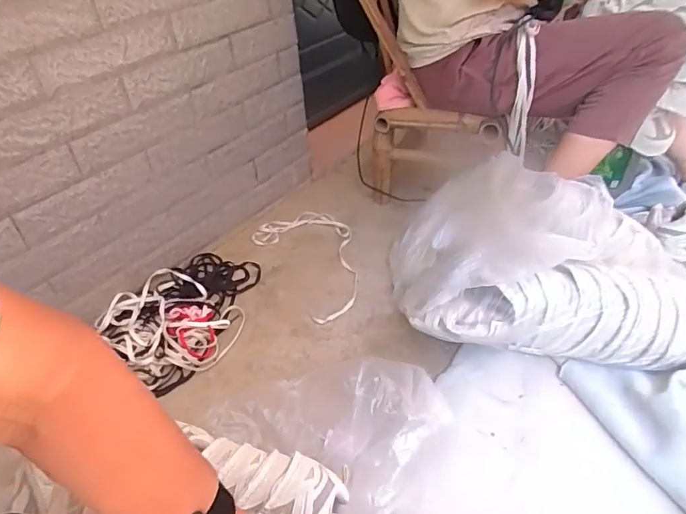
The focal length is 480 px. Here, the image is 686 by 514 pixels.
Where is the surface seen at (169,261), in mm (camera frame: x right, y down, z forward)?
(-351, 10, 959)

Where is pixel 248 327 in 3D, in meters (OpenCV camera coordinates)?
(-0.171, 0.126, 0.864)

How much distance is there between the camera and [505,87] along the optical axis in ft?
3.021

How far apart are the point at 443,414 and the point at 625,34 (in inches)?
29.18

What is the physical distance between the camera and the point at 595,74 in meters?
0.909

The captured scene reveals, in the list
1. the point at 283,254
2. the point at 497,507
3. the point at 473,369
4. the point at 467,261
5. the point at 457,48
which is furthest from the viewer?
the point at 283,254

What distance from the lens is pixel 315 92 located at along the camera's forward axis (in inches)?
58.26

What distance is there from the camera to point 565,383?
2.526ft

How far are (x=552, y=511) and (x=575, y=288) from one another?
0.304 metres

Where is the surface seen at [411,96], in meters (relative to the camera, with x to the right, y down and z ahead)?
(0.141, -0.337, 1.019)

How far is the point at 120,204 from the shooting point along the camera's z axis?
2.749ft

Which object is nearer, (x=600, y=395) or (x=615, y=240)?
(x=600, y=395)

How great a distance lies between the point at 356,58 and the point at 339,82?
9.8 cm

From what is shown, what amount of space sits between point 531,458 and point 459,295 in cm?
24.4

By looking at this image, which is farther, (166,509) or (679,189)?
(679,189)

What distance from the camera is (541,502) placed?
0.623 metres

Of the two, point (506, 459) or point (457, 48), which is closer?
point (506, 459)

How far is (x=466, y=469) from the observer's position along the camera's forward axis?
2.211 feet

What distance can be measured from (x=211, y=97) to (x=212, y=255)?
0.327 metres

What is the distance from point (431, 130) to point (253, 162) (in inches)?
15.40

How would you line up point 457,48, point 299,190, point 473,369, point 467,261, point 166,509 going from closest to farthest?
point 166,509, point 467,261, point 473,369, point 457,48, point 299,190

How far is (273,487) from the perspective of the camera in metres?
0.518

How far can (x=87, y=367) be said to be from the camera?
27.1 centimetres
